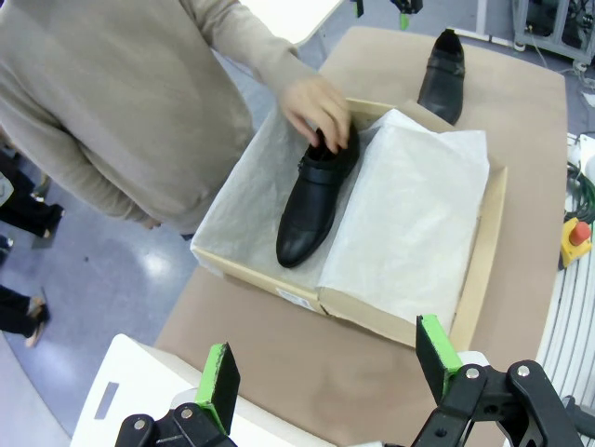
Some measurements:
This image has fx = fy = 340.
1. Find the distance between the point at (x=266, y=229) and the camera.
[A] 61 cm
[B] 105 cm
[A]
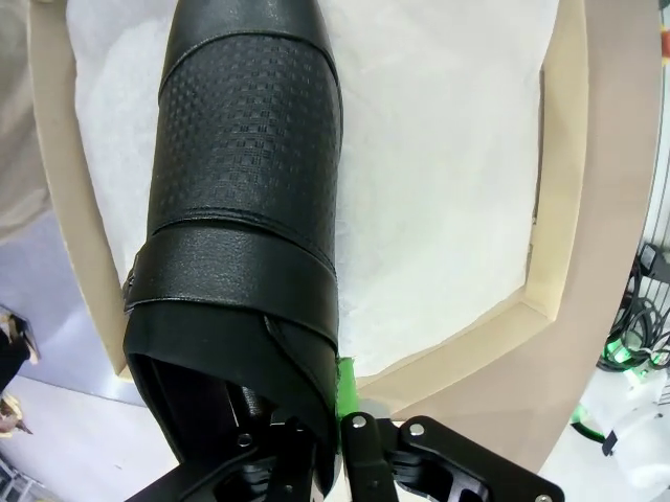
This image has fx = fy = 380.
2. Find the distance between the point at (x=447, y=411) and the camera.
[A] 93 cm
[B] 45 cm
[B]
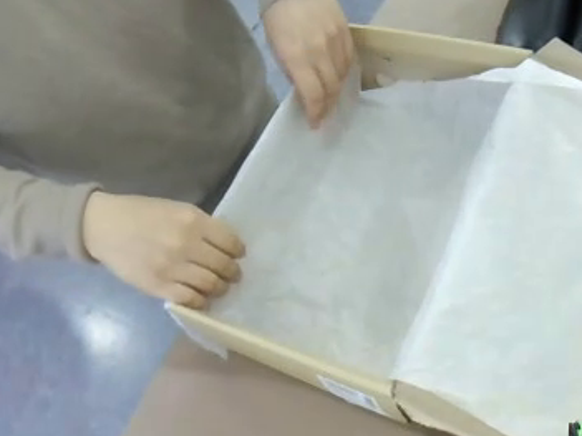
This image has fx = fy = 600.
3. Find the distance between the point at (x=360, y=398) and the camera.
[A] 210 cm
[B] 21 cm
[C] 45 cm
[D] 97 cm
[C]
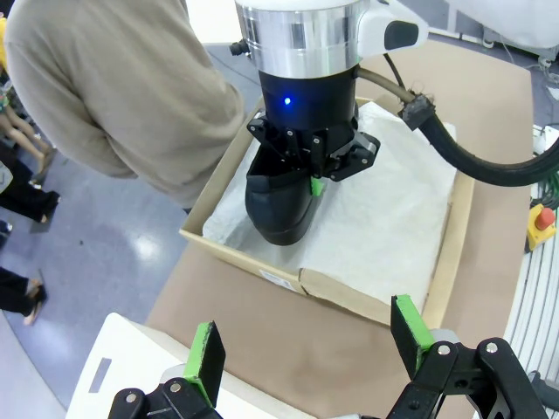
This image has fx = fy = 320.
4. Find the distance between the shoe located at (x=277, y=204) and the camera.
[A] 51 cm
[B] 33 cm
[B]
